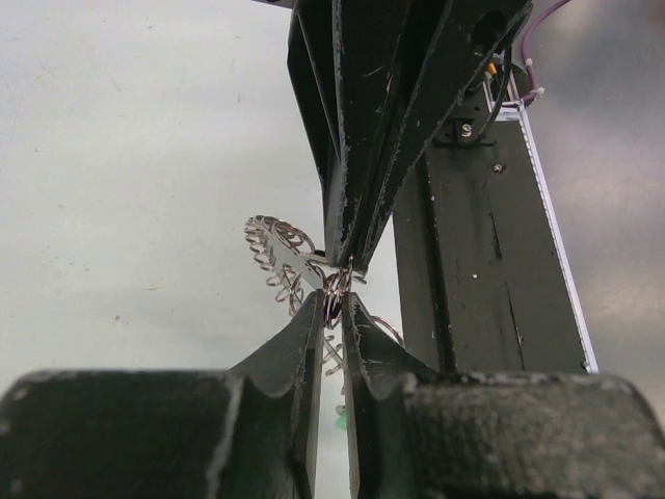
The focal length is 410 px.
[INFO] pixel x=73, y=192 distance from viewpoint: 0.396 m
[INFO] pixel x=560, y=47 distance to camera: 0.521 m
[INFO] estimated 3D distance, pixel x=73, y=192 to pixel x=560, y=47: 0.600 m
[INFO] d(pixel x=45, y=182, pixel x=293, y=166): 0.246 m
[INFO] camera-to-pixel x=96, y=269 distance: 0.364 m
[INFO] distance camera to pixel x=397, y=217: 0.410 m
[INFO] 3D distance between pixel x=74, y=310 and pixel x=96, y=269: 0.039 m
